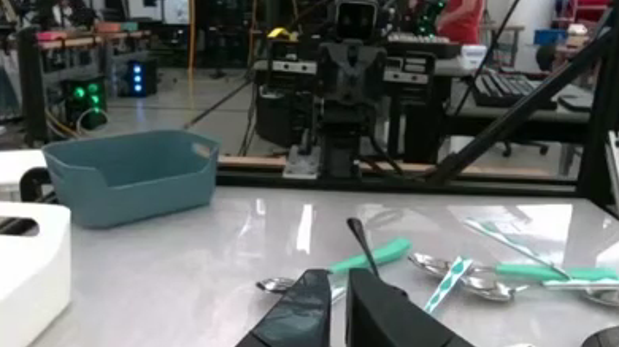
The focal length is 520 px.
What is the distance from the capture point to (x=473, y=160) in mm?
737

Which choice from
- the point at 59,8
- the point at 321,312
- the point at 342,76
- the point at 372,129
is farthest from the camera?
the point at 59,8

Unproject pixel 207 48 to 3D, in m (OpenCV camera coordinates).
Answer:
(-0.963, -1.167, 4.867)

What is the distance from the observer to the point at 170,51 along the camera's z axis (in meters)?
4.960

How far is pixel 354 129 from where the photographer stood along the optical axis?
0.758 metres

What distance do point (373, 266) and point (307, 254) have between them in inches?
2.99

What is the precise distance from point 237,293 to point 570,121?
2.742 feet

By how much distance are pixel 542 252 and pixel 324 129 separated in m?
0.338

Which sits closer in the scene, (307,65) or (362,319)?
(362,319)

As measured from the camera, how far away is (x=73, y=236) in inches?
22.59

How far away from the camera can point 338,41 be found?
1.958 feet

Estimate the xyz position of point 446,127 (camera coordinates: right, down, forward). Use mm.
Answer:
(291, -96, 1116)

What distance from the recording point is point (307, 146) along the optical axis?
826 mm

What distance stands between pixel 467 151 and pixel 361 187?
0.514 ft

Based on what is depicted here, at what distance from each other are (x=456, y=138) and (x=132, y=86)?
14.208 feet

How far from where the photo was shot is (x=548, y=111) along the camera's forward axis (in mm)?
1029

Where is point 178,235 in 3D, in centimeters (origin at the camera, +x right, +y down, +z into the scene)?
(-15.1, 7.1, 58.3)

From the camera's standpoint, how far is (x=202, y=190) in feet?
2.156

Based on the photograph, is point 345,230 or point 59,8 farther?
point 59,8

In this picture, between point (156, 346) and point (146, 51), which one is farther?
point (146, 51)

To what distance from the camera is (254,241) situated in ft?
1.884

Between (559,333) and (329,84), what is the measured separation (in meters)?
0.332

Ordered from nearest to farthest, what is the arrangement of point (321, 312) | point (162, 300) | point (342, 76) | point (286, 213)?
point (321, 312)
point (162, 300)
point (342, 76)
point (286, 213)
